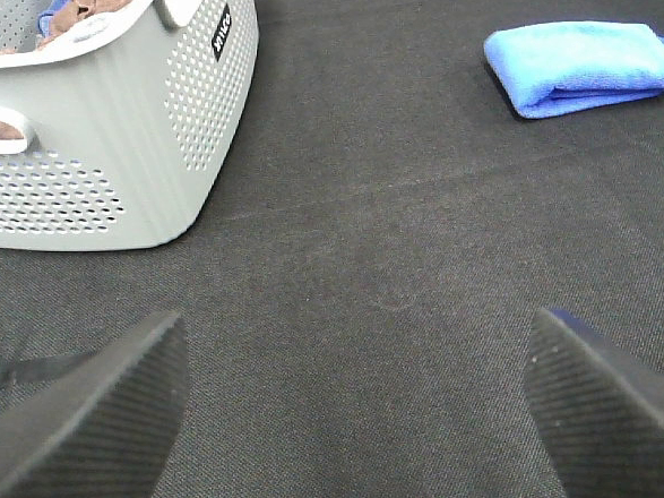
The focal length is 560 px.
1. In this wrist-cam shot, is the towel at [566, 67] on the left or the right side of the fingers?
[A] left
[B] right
B
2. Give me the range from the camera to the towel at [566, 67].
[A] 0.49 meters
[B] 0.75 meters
A
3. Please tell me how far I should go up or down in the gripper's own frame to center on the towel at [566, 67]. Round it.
0.01 meters up.
